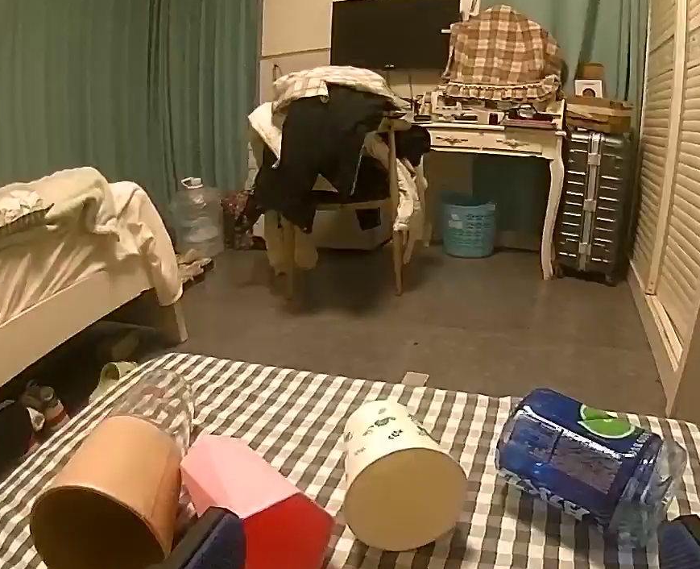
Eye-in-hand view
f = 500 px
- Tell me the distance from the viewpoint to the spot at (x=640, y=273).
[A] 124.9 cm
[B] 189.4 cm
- B
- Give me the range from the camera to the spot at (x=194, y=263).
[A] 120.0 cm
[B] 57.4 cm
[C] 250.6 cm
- C
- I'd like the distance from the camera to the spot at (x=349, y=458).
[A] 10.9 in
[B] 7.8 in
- A
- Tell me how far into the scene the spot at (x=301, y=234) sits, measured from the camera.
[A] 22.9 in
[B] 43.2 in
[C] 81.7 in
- C
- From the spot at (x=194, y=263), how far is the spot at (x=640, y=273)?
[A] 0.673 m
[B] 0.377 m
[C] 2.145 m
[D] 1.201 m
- C
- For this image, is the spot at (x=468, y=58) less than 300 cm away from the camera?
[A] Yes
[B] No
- A
